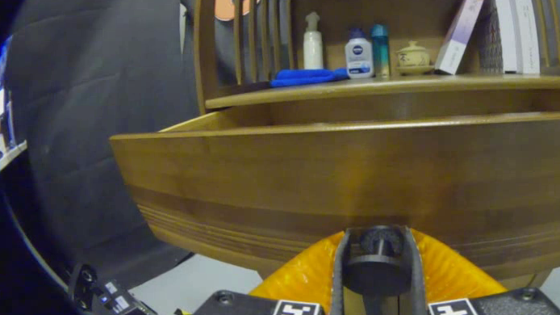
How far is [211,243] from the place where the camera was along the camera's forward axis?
0.210 meters

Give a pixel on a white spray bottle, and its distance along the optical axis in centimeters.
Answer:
[313,43], 54.5 centimeters

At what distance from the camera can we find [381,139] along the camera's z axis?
0.396 feet

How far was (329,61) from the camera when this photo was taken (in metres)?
0.591

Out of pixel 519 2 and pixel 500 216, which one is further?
pixel 519 2

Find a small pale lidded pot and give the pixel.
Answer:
(413,57)

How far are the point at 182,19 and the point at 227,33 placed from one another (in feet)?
1.139

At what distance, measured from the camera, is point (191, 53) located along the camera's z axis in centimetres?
113.5

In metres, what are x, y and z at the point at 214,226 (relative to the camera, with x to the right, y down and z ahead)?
(-0.057, 0.062, 0.198)

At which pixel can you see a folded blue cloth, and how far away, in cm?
(306, 76), 49.3 cm

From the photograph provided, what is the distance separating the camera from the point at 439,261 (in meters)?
0.091

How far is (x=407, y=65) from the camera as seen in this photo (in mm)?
438

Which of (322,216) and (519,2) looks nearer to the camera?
(322,216)

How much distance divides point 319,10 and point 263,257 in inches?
24.67

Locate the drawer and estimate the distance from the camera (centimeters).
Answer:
(406, 182), 12.3 centimeters

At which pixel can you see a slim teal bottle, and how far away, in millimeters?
[381,51], 498 millimeters

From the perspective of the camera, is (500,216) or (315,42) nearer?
(500,216)

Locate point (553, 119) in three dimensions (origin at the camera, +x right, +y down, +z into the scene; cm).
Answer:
(13.7, -1.9, 7.5)

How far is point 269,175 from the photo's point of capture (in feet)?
0.508

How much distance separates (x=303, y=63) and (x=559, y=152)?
0.611 m

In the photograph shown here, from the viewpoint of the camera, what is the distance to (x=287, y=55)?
2.006 feet

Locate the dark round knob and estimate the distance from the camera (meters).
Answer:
(376,266), 0.097 meters

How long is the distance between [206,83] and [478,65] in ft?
1.837
